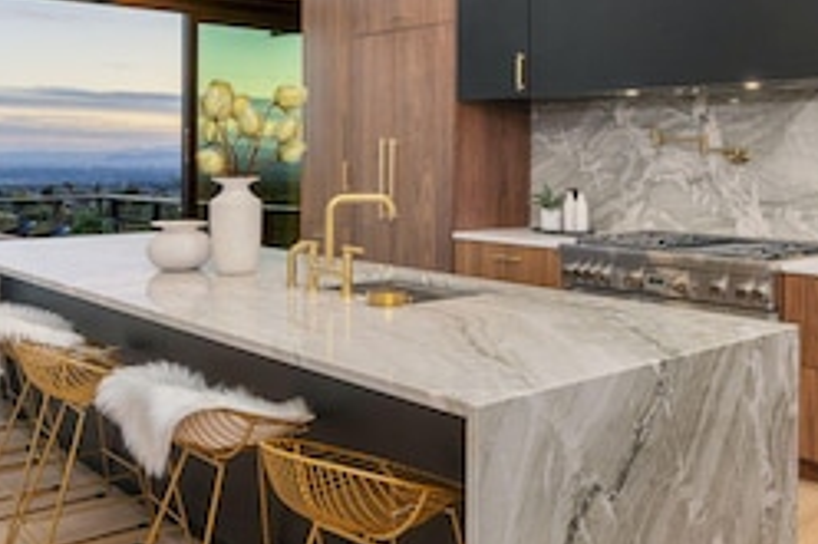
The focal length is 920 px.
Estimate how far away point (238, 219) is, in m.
2.912
